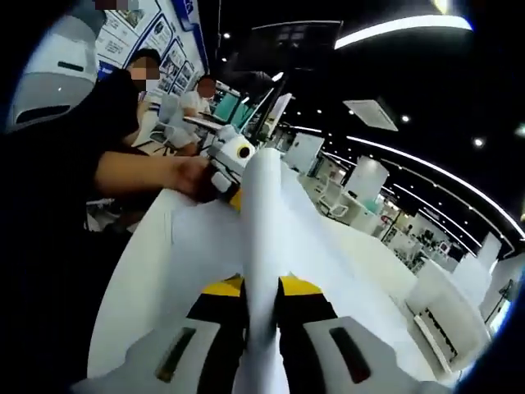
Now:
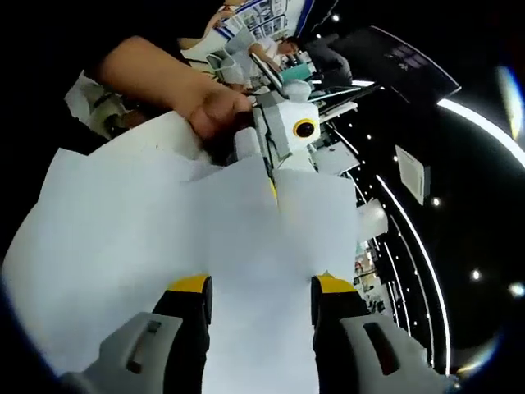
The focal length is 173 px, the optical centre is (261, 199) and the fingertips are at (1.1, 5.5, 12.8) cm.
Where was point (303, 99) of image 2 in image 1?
[232, 136]
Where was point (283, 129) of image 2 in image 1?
[233, 160]
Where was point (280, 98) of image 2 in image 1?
[219, 145]
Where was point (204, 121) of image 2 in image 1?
[187, 184]
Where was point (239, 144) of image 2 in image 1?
[217, 184]
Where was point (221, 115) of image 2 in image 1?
[195, 175]
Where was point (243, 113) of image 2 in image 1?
[207, 167]
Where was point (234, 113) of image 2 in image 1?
[202, 170]
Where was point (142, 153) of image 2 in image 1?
[167, 216]
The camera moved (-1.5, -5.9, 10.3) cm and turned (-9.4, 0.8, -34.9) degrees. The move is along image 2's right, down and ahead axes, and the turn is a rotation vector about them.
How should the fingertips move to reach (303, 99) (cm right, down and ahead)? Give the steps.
In image 1: (232, 136)
Lens distortion: too large to triangulate
Estimated depth ≈ 18.0 cm
Right of the camera ≈ 5.0 cm
Down from the camera ≈ -12.1 cm
Offset = (right, down, depth) - fingertips = (5.0, -12.1, 18.0) - (1.1, 5.5, 12.8) = (3.9, -17.6, 5.2) cm
Would closing now pinch that exact spot? no
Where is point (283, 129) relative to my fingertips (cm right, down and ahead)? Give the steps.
In image 1: (233, 160)
Lens distortion: too large to triangulate
Estimated depth ≈ 19.6 cm
Right of the camera ≈ 2.6 cm
Down from the camera ≈ -8.5 cm
Offset = (right, down, depth) - fingertips = (2.6, -8.5, 19.6) - (1.1, 5.5, 12.8) = (1.5, -14.0, 6.8) cm
Would closing now pinch that exact spot? no
